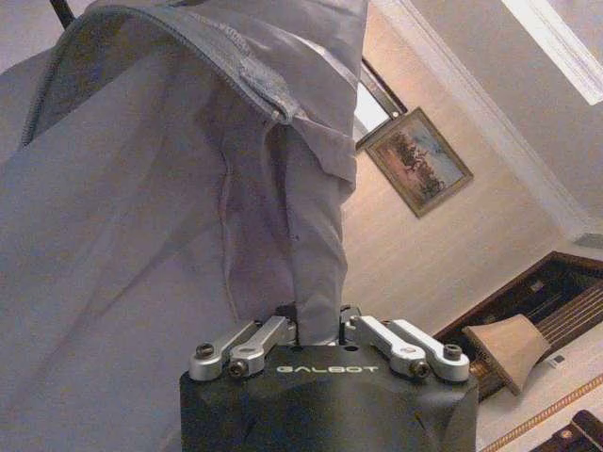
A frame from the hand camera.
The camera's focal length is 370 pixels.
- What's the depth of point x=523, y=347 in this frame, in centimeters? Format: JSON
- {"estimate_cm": 201.9}
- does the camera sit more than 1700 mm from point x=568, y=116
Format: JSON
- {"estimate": true}
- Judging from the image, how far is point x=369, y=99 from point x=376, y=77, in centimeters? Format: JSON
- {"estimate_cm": 19.8}
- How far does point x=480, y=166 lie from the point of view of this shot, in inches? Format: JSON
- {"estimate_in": 132.2}
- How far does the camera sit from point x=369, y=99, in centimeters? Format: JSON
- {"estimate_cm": 339.5}
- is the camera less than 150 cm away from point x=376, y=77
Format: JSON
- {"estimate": false}
